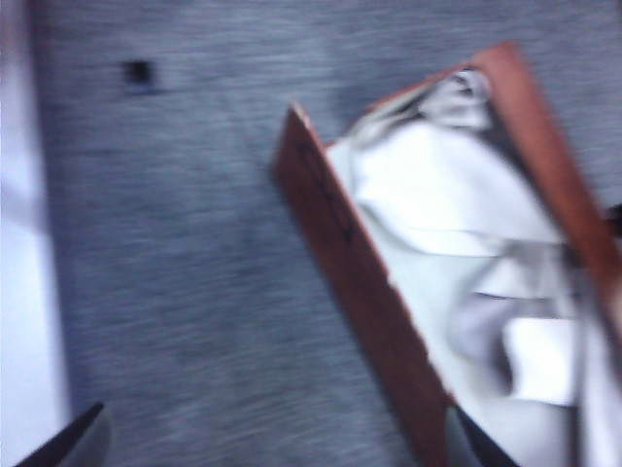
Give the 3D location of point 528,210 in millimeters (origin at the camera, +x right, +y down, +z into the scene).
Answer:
(73, -8, 154)

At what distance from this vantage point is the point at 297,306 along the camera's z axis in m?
0.156

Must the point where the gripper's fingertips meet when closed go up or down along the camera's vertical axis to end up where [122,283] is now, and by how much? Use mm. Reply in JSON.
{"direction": "up", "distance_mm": 22}

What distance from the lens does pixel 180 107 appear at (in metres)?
0.154

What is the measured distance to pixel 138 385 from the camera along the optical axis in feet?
0.453

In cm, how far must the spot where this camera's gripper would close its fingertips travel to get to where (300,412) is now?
6.2

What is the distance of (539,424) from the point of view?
164mm

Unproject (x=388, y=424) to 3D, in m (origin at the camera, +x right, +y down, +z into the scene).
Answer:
(0.025, 0.068, 0.159)

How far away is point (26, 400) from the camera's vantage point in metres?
0.130

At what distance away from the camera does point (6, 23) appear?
0.476 ft

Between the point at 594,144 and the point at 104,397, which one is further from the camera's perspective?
the point at 594,144

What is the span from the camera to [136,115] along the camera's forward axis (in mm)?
150

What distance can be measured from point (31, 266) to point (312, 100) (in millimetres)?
109

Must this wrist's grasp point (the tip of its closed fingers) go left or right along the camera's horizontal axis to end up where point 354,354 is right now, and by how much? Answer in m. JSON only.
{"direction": "right", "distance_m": 0.022}

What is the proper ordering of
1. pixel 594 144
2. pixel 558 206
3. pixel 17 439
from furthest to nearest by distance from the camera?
pixel 594 144, pixel 558 206, pixel 17 439

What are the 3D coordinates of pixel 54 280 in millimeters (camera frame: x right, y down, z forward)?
(-81, 14, 136)

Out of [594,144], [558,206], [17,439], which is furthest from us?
[594,144]

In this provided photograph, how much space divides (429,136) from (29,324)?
14.5 cm

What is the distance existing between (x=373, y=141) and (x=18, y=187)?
0.119 metres

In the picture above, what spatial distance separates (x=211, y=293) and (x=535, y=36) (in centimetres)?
18.2

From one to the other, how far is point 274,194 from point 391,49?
7.8cm

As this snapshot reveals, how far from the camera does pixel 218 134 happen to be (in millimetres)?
156

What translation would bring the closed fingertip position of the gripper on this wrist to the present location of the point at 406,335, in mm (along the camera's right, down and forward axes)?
(34, -10, 29)

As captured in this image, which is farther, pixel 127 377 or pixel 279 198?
pixel 279 198

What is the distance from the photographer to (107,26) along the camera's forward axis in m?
0.153

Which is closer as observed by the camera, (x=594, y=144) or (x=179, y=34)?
(x=179, y=34)

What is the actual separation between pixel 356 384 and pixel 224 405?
4.6cm
